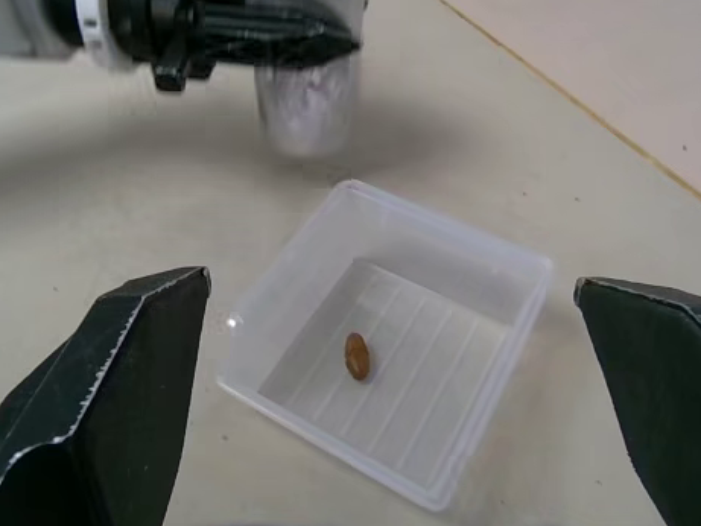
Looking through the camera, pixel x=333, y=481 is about 23.3 cm away.
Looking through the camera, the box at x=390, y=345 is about 27.3 cm away.
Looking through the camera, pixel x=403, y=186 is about 32.2 cm away.
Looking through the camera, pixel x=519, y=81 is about 38.1 cm away.
